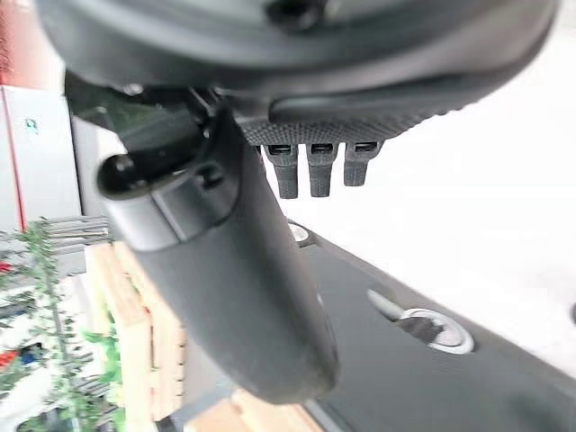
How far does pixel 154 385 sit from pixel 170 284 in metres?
0.862

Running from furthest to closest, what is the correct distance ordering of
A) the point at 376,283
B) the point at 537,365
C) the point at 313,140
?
the point at 376,283
the point at 537,365
the point at 313,140

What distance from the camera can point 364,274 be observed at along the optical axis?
0.713 m

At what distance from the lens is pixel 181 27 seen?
39 mm

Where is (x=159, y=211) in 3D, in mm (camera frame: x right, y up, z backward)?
(-24, 2, -51)

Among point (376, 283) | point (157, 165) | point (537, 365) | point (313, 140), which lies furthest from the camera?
point (376, 283)

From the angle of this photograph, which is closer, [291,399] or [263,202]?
[263,202]

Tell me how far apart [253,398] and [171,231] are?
1.463ft

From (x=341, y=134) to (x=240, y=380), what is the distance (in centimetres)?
7.7

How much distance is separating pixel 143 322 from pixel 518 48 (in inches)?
30.80

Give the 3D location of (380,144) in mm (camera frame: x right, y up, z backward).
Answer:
(41, 35, -119)

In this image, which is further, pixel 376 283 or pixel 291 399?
pixel 376 283

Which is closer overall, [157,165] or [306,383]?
[157,165]

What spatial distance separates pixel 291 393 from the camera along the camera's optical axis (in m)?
0.085

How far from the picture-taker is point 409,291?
66.6 centimetres

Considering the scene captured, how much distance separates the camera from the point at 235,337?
0.221 ft

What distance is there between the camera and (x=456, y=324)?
577 mm

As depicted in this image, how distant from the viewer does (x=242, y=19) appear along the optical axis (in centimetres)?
3.9

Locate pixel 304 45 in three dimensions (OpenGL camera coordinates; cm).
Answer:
(0.3, 2.8, -4.3)

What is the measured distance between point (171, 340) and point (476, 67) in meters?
0.806

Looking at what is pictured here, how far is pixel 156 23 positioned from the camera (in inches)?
1.53

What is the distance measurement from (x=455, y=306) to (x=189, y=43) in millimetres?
712

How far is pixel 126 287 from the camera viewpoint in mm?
752
